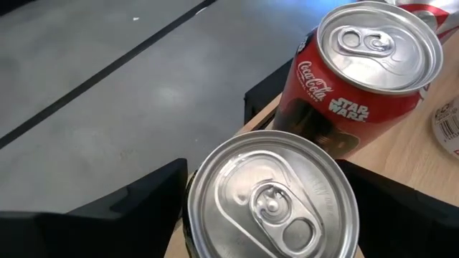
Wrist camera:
Quick question: if the gripper goes left, does it move toward the red can seen at (352, 79)?
No
Horizontally in the image, is the green can seen at (272, 193) on the left or the right of the red can seen at (352, 79)?
left
To reach the green can seen at (272, 193) in this image, which way should the red can seen at (352, 79) go vertically?
down
